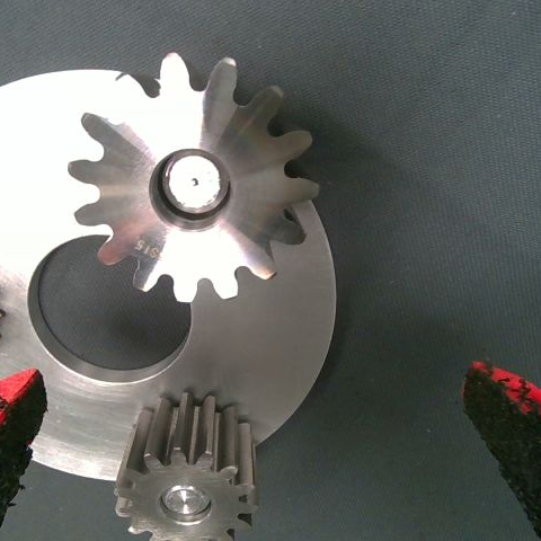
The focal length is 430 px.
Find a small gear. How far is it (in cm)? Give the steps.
Location: (185, 481)
Endpoints: (121, 467), (255, 467)
Size in the image = 255 - 121 = 134 px
Physical size ≈ 3.8 cm
Depth = focal length · physical size / size in the image = 430 · 3.8 / 134 = 12.2 cm
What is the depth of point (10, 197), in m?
0.12
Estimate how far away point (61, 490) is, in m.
0.17
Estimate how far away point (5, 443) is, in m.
0.08
